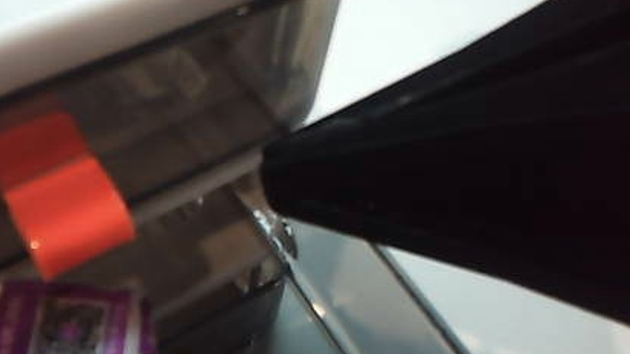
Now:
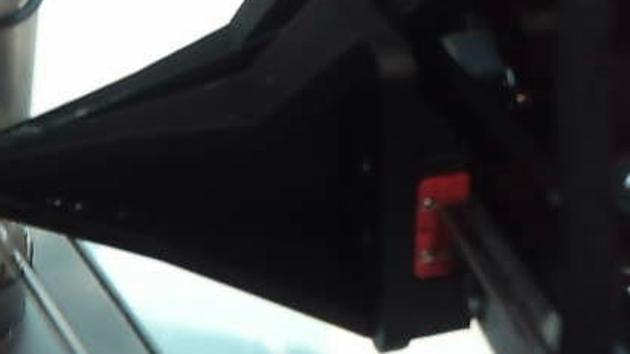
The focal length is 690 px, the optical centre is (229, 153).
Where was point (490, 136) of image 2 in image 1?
out of view
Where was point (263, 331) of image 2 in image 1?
out of view
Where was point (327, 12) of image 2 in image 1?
out of view
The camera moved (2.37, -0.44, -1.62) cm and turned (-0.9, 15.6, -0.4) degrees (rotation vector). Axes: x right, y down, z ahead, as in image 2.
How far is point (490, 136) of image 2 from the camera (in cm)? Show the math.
In image 1: out of view, so can't triangulate
Depth by eye ≈ 10.5 cm
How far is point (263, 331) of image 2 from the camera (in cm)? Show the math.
In image 1: out of view, so can't triangulate
Depth by eye ≈ 26.9 cm
